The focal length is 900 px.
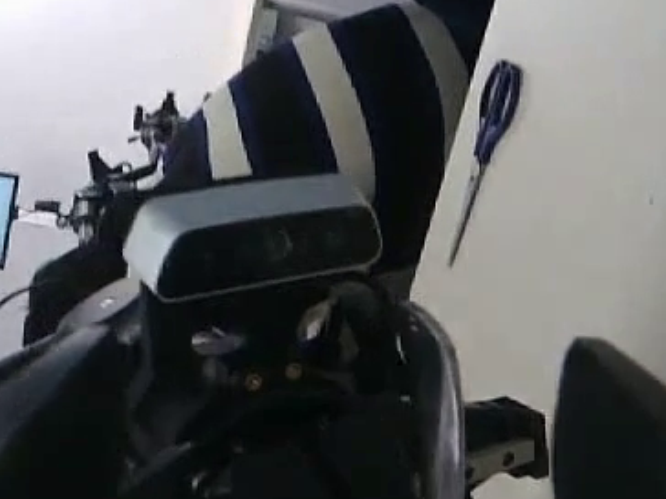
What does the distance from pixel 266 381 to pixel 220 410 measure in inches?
0.55

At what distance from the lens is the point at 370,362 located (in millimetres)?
254

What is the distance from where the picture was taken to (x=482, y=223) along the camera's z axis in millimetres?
690

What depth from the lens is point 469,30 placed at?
1.010 m

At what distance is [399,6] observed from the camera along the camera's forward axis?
49.41 inches

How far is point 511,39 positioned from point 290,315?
50.4 centimetres

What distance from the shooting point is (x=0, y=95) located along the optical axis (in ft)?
8.585

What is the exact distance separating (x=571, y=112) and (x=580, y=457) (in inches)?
19.55

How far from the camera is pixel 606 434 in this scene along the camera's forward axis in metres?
0.103

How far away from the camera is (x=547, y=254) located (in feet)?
1.915

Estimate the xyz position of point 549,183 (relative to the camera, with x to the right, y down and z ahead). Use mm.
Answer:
(143, -44, 595)

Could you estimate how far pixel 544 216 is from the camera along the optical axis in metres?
0.597

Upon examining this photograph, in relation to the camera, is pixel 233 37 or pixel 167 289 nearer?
pixel 167 289

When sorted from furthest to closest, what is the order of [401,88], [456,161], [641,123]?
1. [401,88]
2. [456,161]
3. [641,123]

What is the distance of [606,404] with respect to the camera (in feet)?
0.336

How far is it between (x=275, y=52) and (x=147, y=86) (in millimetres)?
1558

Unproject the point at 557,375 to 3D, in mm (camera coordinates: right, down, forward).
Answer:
(134, 75, 551)

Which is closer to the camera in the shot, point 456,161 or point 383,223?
point 456,161

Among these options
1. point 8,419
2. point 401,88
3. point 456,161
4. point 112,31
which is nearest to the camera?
point 8,419

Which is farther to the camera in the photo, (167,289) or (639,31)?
(639,31)

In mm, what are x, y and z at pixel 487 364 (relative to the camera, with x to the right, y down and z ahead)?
(108, 80, 645)

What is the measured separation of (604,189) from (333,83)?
690 millimetres

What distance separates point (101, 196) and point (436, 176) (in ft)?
3.329
